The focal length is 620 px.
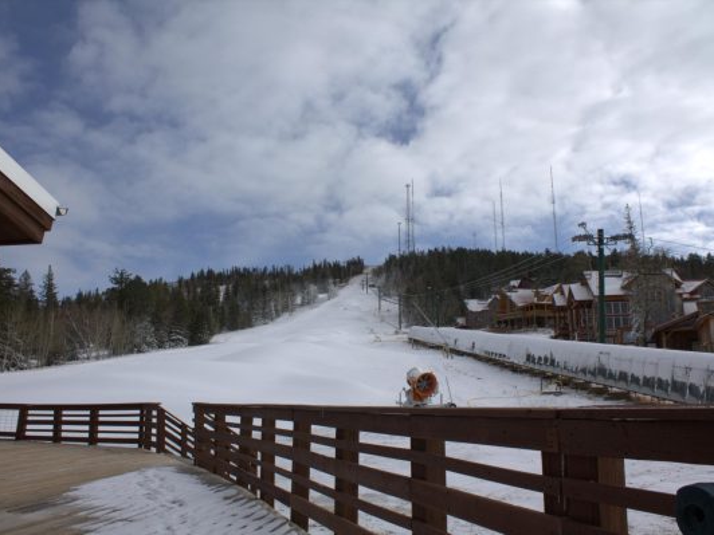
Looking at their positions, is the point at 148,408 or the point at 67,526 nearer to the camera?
the point at 67,526

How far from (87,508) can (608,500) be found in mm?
7036

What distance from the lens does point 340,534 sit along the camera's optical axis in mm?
5195

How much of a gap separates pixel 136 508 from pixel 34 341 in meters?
75.7

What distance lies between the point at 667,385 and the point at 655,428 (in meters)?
25.4

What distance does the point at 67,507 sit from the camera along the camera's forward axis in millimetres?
7777

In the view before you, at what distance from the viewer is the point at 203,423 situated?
1118 cm

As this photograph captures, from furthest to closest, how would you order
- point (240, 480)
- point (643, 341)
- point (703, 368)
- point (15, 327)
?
point (15, 327), point (643, 341), point (703, 368), point (240, 480)

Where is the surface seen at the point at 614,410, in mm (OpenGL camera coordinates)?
(1048, -586, -2538)

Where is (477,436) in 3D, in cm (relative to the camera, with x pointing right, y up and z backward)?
(67, -94, -347)

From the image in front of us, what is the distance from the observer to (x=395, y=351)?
5445cm

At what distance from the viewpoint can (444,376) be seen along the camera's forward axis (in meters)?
40.2

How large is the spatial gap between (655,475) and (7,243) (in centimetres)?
992

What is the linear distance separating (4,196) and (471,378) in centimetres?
3712

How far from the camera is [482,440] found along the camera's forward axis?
134 inches

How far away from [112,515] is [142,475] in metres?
3.30

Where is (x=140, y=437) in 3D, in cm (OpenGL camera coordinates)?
(-575, -452, -1646)

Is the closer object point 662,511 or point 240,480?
point 662,511

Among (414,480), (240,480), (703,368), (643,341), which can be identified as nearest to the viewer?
(414,480)

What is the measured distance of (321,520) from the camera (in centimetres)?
561

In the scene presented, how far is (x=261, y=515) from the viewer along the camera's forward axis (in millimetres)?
6730

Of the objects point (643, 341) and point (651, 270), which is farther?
point (651, 270)

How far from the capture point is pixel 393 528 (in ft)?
24.8
